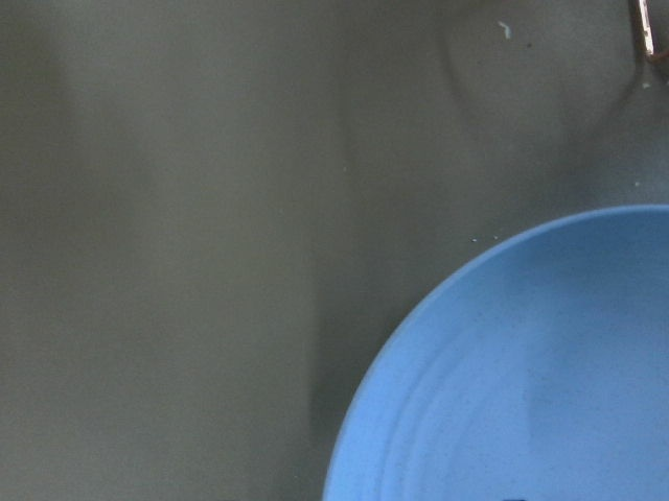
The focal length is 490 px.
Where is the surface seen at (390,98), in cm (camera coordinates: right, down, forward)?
(2.2, -6.2, 19.5)

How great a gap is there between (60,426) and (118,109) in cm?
12.5

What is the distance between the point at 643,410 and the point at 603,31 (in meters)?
0.151

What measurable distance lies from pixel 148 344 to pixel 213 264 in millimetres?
39

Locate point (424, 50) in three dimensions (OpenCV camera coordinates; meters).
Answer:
(0.036, -0.082, 0.197)

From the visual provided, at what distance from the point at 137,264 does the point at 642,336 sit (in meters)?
0.197

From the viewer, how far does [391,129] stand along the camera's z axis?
194mm

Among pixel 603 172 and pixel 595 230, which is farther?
pixel 603 172

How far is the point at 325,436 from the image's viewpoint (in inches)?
7.27

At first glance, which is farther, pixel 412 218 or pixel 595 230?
pixel 412 218

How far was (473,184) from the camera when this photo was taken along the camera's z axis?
192 millimetres

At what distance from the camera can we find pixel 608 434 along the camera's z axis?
0.183 meters

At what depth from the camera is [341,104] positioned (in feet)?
0.639

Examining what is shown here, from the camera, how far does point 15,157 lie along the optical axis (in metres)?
0.192

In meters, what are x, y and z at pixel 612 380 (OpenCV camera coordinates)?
(0.105, 0.048, 0.185)

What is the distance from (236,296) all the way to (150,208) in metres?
0.049

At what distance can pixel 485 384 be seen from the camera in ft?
0.601

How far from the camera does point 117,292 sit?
0.617 feet

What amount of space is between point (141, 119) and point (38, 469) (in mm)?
140

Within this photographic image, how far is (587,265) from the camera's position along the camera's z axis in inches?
7.10

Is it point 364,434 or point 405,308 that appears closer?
point 364,434
